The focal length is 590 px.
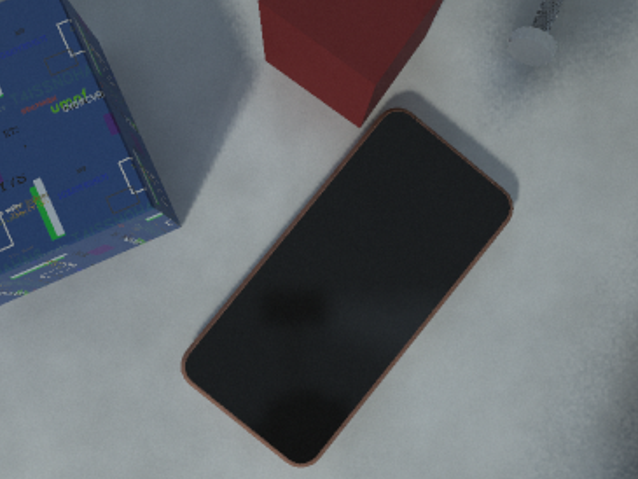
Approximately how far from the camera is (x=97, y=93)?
202mm

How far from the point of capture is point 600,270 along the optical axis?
9.85 inches

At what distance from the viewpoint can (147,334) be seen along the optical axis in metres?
0.240

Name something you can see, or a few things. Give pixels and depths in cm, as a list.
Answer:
- phone (346, 287): 23.7 cm
- block (350, 7): 20.7 cm

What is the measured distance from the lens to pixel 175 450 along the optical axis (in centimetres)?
23.5

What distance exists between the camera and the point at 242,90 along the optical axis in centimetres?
25.3

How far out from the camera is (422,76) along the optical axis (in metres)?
0.257

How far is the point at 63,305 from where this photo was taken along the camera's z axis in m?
0.240

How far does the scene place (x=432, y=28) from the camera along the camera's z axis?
25.9 centimetres
